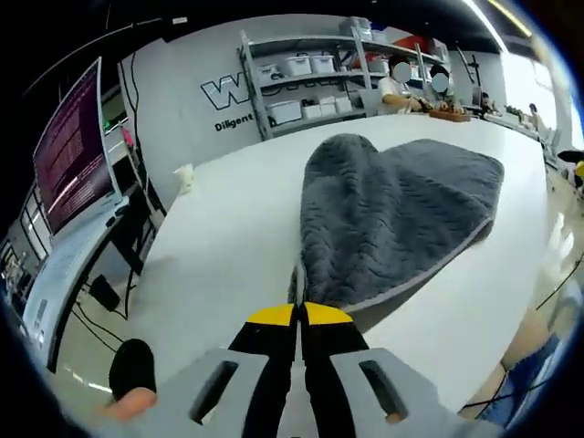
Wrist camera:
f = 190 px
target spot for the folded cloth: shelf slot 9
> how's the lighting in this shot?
it's brightly lit, with the windows on the right looking washed out.
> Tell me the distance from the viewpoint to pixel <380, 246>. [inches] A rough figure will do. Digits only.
7
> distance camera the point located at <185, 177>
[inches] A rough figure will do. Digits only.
22
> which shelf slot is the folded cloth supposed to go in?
it's supposed to go in shelf slot 9.
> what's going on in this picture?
a gripper with yellow and black fingers is at the edge of a dark grey cloth lying on a white table, with storage shelves and people in the background.
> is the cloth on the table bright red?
no, it's dark grey.
